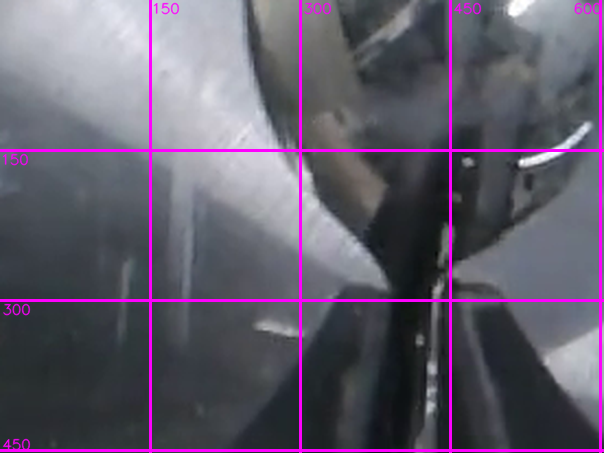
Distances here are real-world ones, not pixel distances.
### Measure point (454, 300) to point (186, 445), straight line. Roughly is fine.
73 mm

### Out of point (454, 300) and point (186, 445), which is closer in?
point (454, 300)

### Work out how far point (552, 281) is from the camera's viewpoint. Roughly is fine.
191 mm

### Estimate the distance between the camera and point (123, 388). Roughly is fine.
172 mm

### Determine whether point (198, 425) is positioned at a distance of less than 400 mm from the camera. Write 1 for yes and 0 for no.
1

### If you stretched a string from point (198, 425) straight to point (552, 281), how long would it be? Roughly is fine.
65 mm

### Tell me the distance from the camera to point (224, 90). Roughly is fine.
174 mm

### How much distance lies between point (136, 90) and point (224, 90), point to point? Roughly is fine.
14 mm

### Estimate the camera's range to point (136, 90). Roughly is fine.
170 mm

